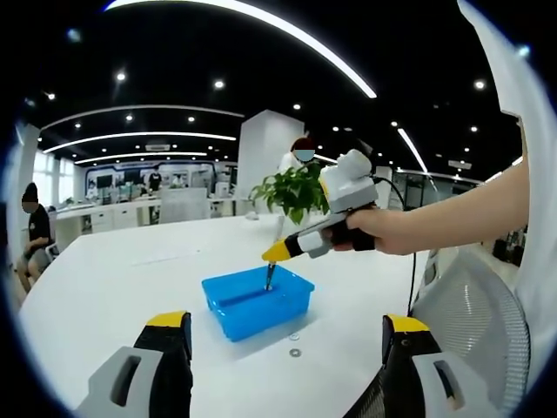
the spot at pixel (201, 293) depth estimate (m) = 0.3
depth to the spot at pixel (189, 119) (m) = 3.2
the spot at pixel (283, 286) depth (from camera) (m) = 0.4
the spot at pixel (201, 293) to the spot at pixel (224, 90) dist (m) = 3.3
